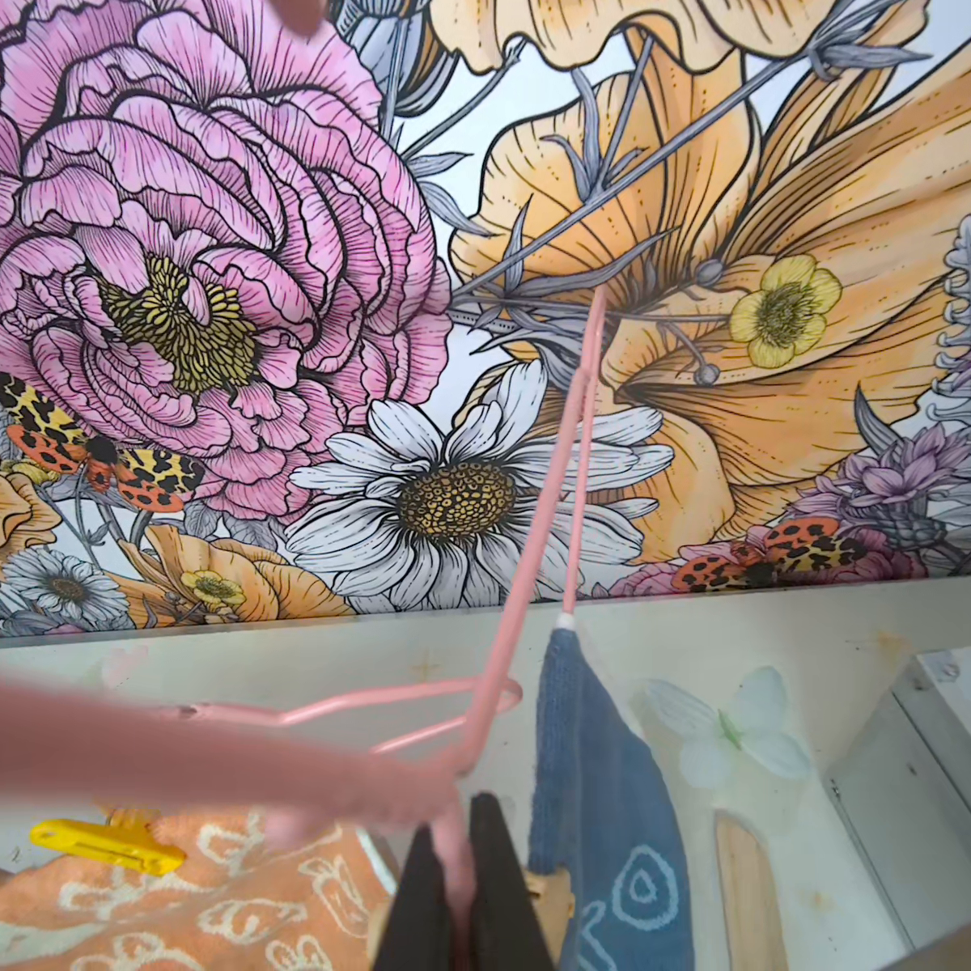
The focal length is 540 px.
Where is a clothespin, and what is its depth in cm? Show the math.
Position in the image: (118, 844)
Opposite edges: (57, 819), (182, 851)
Size in pixels = sqrt((182 - 57)^2 + (851 - 819)^2) = 129 px
Physical size ≈ 4.4 cm
Distance from the camera = focal length * physical size / size in pixels = 540 * 4.4 / 129 = 18.4 cm
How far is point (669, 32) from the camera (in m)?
0.242
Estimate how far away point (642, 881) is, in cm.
19.0
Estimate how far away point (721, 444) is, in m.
0.391
